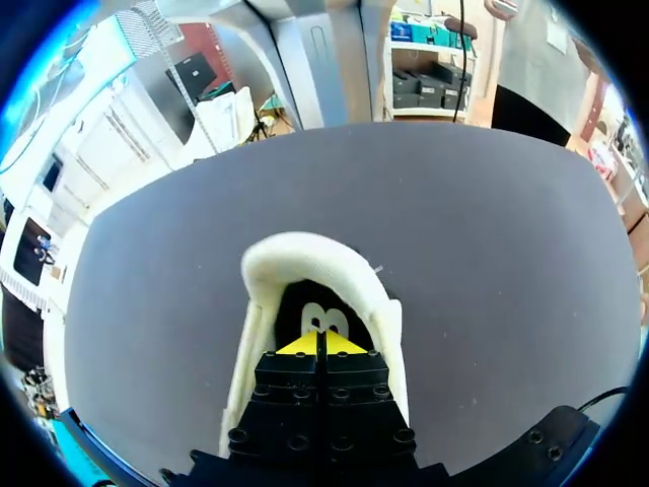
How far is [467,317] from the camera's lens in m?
0.146

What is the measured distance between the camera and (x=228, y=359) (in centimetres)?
16.7

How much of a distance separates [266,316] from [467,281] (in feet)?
0.558

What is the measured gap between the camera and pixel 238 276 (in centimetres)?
20.6

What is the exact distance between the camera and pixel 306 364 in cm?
7.6

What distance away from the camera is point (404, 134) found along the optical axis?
264 mm

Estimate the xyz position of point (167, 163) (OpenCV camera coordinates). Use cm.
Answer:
(-94.3, -51.6, 98.3)

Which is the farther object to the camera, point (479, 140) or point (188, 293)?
point (479, 140)

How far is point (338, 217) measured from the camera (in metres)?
0.216

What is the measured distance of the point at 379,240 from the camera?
0.640 feet

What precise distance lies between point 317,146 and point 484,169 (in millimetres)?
235

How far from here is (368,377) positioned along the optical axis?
0.067m

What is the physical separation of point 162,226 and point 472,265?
414 mm

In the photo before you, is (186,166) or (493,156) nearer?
(493,156)

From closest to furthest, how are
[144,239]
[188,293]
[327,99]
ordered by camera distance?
1. [188,293]
2. [144,239]
3. [327,99]

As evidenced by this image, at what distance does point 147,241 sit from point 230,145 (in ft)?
3.479

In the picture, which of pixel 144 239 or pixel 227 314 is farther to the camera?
pixel 144 239

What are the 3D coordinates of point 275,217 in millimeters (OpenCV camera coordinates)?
(-52, -34, 231)

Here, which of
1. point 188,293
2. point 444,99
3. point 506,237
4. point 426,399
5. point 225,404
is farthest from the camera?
point 444,99

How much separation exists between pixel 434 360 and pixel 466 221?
0.461 feet

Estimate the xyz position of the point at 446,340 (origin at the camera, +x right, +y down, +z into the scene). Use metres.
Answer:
(0.101, 0.075, 0.142)

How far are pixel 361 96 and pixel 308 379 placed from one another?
2.186 feet

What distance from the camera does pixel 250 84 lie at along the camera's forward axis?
5.391 feet
